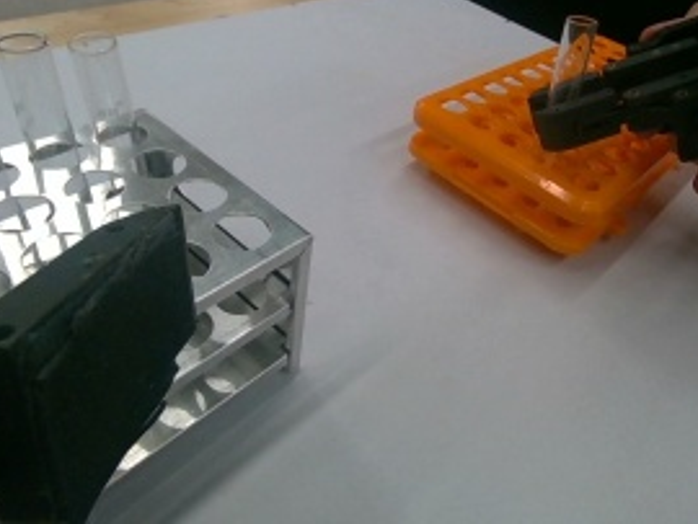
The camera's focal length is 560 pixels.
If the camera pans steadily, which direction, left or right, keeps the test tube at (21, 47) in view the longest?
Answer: left
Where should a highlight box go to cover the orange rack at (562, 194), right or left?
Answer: right
